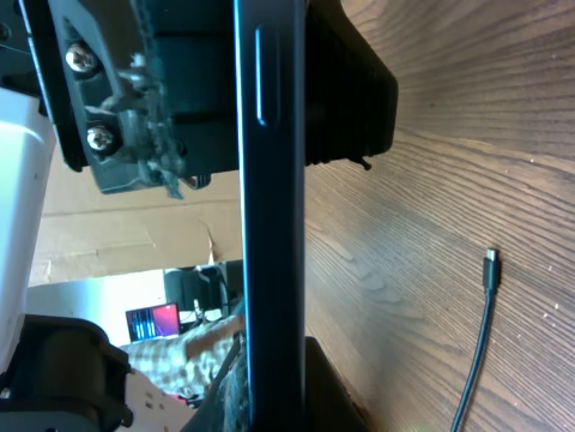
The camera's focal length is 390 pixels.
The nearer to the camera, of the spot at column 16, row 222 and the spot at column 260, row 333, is the spot at column 260, row 333.
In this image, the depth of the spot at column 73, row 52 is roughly 106 millimeters.
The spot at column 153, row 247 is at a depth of 904 millimeters.
